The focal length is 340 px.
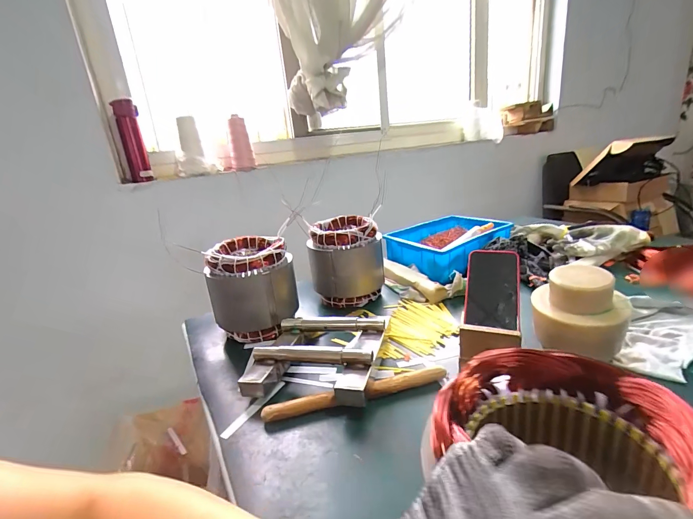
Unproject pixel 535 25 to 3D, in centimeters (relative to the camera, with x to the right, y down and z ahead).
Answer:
(101.0, -125.0, 184.0)

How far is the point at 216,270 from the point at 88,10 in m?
0.76

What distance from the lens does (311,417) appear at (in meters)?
0.44

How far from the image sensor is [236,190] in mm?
1099

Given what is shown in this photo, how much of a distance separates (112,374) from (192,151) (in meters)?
0.75

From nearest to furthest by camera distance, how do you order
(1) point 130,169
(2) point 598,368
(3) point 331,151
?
(2) point 598,368 → (1) point 130,169 → (3) point 331,151

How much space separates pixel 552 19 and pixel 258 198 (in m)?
1.81

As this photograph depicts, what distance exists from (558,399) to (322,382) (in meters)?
0.33

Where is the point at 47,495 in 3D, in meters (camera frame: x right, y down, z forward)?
(-0.190, 0.150, 0.218)

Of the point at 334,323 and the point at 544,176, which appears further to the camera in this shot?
the point at 544,176

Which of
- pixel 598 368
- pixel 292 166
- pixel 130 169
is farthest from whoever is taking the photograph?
pixel 292 166

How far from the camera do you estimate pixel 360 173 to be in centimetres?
130.7

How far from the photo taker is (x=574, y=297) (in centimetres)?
45.8

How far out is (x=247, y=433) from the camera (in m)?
0.43

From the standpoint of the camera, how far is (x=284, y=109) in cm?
112.4

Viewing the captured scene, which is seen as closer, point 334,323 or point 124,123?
point 334,323

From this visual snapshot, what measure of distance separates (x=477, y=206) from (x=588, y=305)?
1.38 meters

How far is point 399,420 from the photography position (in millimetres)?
420

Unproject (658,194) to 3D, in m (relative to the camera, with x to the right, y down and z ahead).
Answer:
(1.511, -0.316, 1.667)

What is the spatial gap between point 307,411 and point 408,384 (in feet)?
0.45

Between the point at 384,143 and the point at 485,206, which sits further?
the point at 485,206

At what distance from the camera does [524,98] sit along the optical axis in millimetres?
2013

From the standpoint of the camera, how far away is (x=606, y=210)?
1.52 metres
